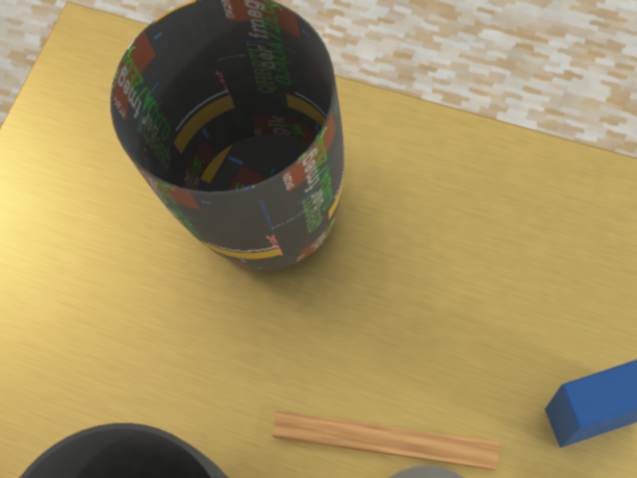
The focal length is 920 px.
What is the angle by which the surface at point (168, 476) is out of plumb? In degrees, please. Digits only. 13
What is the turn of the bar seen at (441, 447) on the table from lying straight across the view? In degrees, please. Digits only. 10
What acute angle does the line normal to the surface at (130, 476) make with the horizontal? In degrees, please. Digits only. 10
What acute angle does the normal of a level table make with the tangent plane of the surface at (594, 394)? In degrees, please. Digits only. 90
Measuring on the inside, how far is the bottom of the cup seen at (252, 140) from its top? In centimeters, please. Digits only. 11.2
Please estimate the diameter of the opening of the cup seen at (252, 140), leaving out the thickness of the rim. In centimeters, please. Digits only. 9.1
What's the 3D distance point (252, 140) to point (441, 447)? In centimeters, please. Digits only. 19.0
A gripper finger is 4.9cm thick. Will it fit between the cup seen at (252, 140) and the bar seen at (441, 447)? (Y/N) Y
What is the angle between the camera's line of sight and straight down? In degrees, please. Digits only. 22
